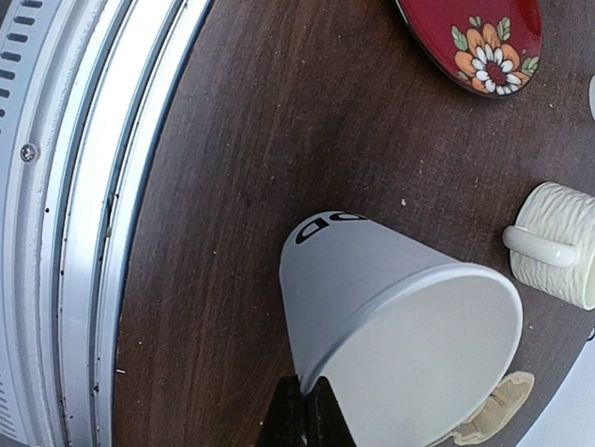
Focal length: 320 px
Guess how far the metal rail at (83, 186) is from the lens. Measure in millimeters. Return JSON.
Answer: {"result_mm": 151}
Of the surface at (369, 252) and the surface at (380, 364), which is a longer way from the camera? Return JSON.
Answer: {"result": "surface at (380, 364)"}
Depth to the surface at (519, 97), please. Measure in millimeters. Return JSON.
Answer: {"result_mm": 208}
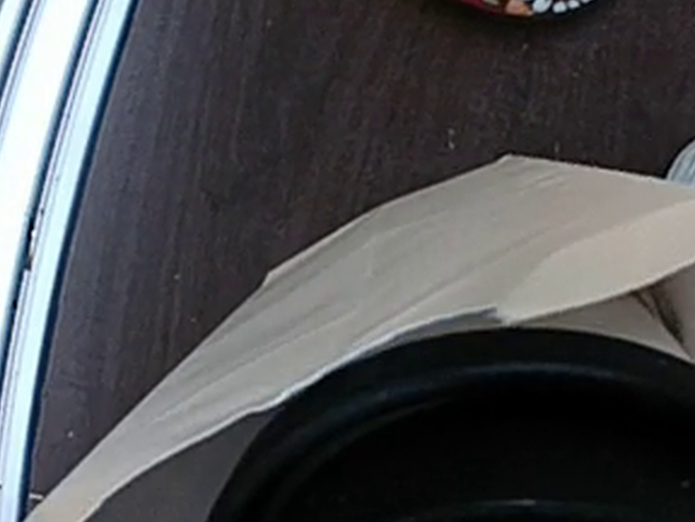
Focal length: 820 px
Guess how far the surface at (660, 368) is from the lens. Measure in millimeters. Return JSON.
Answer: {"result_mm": 84}
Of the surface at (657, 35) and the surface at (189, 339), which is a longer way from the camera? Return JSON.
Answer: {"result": "surface at (657, 35)"}
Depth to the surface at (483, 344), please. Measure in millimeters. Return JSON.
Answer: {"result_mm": 89}
